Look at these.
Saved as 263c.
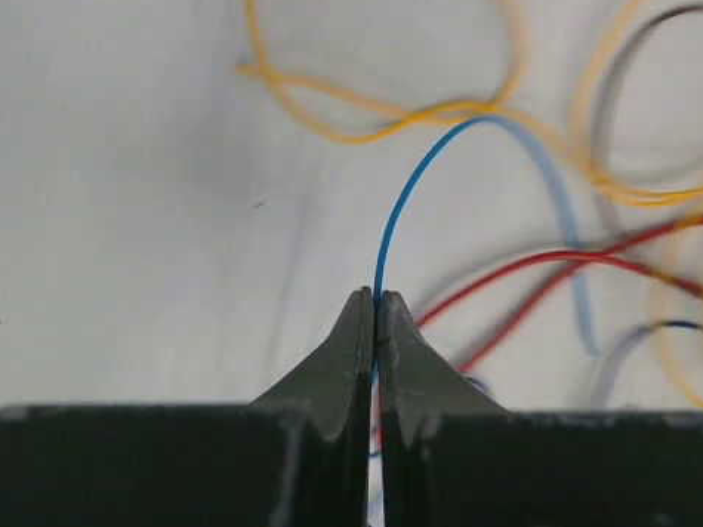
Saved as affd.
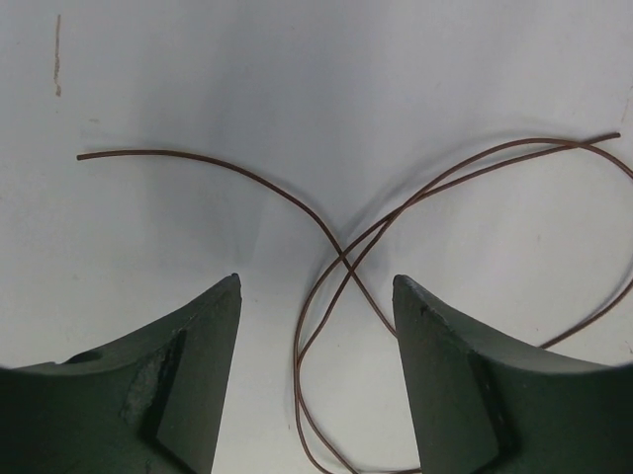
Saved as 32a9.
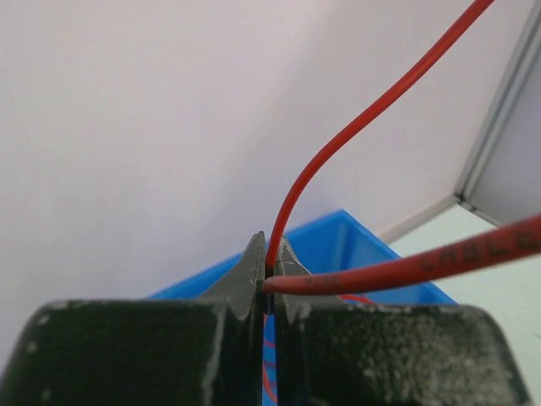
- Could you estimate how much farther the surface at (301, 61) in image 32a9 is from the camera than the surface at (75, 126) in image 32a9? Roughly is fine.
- Around 82 mm
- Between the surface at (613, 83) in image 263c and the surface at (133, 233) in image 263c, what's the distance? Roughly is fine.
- Around 167 mm
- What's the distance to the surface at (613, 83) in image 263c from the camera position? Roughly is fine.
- Around 184 mm
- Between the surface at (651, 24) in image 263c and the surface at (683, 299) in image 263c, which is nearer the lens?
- The surface at (651, 24) in image 263c
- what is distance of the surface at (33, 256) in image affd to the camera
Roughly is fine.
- Around 149 mm
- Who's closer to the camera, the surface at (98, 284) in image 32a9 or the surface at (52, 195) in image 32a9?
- The surface at (52, 195) in image 32a9
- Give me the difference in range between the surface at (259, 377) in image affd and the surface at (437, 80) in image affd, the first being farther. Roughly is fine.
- Around 37 mm
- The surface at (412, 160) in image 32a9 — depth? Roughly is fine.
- Around 556 mm
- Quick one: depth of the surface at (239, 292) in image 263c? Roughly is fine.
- Around 203 mm
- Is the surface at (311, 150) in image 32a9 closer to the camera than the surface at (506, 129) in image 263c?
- No
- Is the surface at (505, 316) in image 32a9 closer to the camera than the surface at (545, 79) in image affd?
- No
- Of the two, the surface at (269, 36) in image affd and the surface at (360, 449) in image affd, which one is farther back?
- The surface at (360, 449) in image affd
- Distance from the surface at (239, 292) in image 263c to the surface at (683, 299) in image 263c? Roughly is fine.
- Around 164 mm
